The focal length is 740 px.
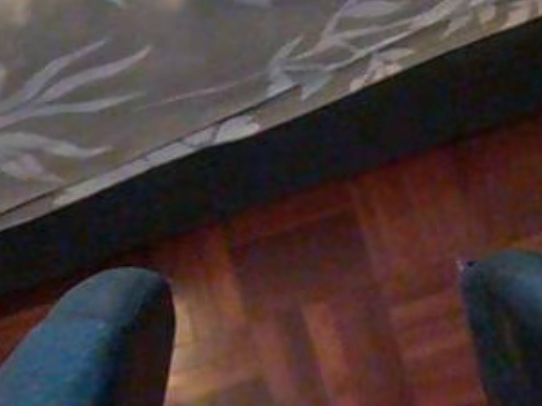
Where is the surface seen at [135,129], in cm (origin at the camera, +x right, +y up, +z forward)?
(-8.4, 4.4, 46.5)

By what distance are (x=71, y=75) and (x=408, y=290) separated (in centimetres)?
40.3

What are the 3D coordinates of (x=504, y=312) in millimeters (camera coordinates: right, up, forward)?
(28, -13, 86)

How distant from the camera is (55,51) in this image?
0.381 meters

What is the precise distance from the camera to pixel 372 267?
700 millimetres

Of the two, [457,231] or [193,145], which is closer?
[193,145]

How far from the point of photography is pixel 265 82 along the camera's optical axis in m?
0.456

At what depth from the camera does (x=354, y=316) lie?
69.5 cm

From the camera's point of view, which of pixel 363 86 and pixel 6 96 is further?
pixel 363 86

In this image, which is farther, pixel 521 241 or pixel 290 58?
pixel 521 241

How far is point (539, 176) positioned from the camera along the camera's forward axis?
2.247 feet

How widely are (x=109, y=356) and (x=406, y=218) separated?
0.641m

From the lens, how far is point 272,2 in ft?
1.283

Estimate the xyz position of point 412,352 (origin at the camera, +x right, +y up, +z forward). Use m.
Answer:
(0.134, -0.142, 0.677)

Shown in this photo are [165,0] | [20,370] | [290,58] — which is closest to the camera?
[20,370]

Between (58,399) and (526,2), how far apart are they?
0.454 metres

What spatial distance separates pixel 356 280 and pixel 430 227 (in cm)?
8.7

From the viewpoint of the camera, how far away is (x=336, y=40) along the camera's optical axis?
17.24 inches

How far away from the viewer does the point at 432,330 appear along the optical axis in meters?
0.678

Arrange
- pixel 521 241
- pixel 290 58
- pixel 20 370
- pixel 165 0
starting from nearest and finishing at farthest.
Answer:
pixel 20 370
pixel 165 0
pixel 290 58
pixel 521 241

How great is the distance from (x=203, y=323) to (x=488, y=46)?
1.246 ft

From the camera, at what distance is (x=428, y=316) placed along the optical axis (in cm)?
68.2

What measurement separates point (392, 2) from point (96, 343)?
0.378 meters
